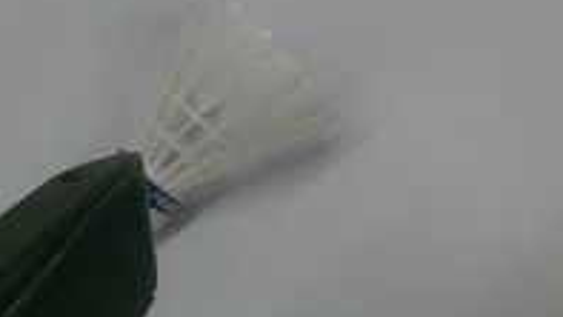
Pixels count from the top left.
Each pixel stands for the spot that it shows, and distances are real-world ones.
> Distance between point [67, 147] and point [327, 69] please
approx 0.096 metres
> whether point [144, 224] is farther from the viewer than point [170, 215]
no
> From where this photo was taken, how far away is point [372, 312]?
Its depth is about 0.213 metres.
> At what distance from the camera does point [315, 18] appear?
Maybe 0.247 metres.
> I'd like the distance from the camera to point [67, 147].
0.224 metres from the camera.
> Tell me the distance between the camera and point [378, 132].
Maybe 0.234 metres.
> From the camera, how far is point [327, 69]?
It's roughly 0.241 metres from the lens.
